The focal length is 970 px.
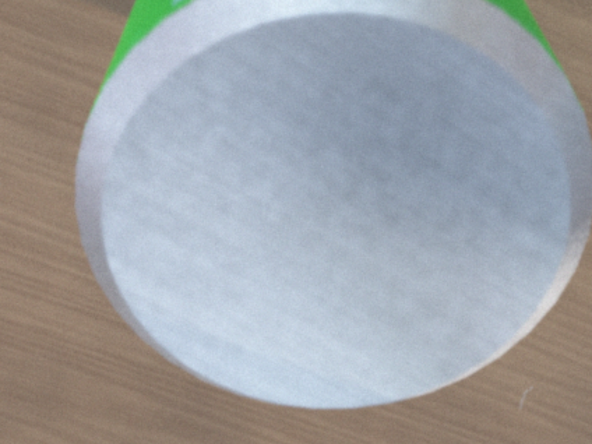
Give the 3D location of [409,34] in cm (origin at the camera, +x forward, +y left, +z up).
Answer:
(10.7, -1.2, 2.0)

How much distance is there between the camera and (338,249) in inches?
4.80

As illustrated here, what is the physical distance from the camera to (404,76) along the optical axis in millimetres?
109

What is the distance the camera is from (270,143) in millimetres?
114

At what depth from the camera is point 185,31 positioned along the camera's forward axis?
0.109 metres

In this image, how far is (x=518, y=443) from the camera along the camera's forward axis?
1.012 feet

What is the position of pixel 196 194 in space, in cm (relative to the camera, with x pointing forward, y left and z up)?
(11.8, 1.2, 0.3)

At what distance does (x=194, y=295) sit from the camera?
12.6cm

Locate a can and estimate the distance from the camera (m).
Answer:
(333,158), 0.115 m

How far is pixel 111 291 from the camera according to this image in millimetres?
128

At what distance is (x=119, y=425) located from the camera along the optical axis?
0.305m
